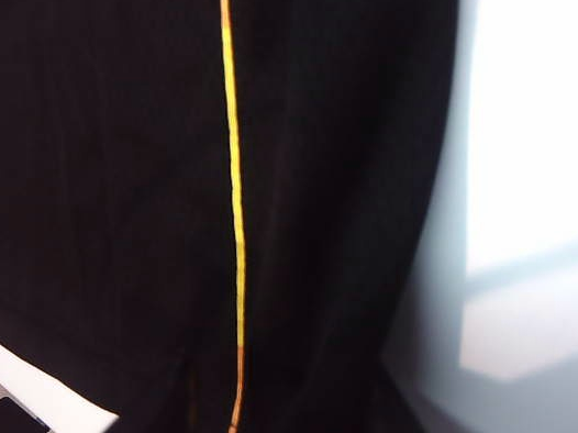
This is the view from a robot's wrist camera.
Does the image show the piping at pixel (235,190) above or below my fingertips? above
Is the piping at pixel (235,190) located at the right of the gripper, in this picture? no
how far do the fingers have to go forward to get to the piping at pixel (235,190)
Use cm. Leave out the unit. 4.9
